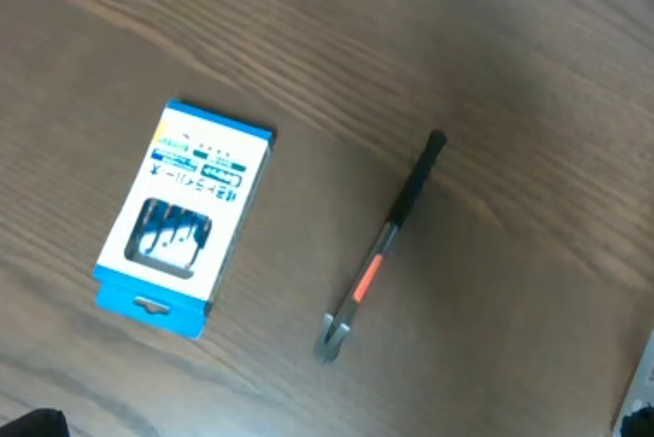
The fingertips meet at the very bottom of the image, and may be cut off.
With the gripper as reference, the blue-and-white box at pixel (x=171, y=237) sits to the left.
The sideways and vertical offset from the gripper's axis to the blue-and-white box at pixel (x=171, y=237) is 118 mm to the left and 94 mm down.
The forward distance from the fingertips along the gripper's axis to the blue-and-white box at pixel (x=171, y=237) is 264 mm.
